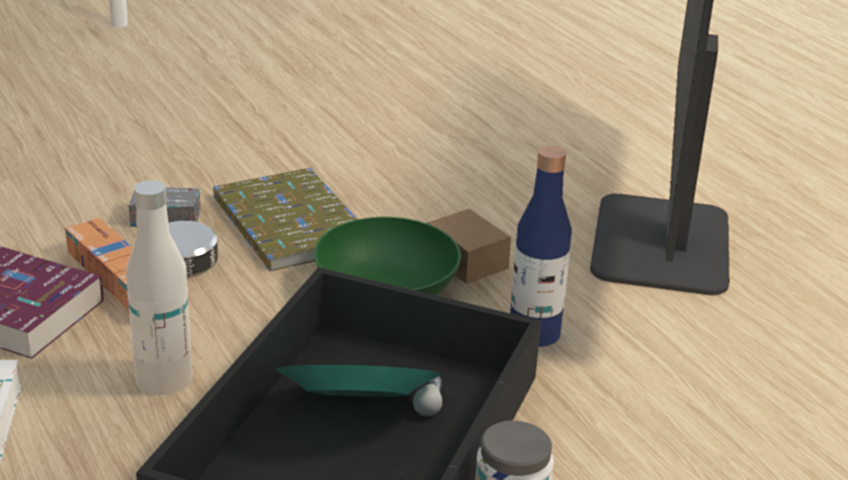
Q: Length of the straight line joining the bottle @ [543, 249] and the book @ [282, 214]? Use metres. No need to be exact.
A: Around 0.4 m.
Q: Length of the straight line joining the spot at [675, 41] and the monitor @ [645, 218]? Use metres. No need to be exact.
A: Around 0.7 m.
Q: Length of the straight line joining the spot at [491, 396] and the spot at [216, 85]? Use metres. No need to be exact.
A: Around 1.0 m.
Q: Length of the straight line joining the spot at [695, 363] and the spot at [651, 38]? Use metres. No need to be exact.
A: Around 1.0 m.
